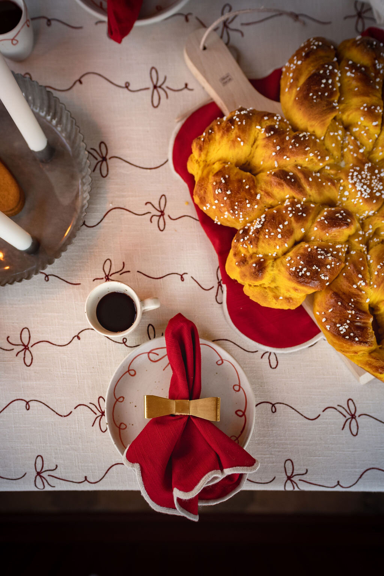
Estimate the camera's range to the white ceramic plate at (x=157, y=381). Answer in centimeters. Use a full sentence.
The estimated depth of the white ceramic plate at (x=157, y=381) from the camera is 49.0 cm.

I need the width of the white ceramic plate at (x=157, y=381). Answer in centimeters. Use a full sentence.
The estimated width of the white ceramic plate at (x=157, y=381) is 17.3 cm.

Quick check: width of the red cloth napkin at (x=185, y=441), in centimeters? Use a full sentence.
To fit around the red cloth napkin at (x=185, y=441), the fingers should spread 13.8 cm.

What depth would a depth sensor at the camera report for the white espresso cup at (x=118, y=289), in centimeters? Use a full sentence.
The camera is separated from the white espresso cup at (x=118, y=289) by 48.1 cm.

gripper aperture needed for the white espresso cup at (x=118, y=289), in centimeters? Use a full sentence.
The white espresso cup at (x=118, y=289) has a width of 6.6 cm.

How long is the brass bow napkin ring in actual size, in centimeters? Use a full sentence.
The physical length of the brass bow napkin ring comes to roughly 8.3 cm.

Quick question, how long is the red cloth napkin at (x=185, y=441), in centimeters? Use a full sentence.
Taking its longest dimension, the red cloth napkin at (x=185, y=441) measures about 21.9 cm.

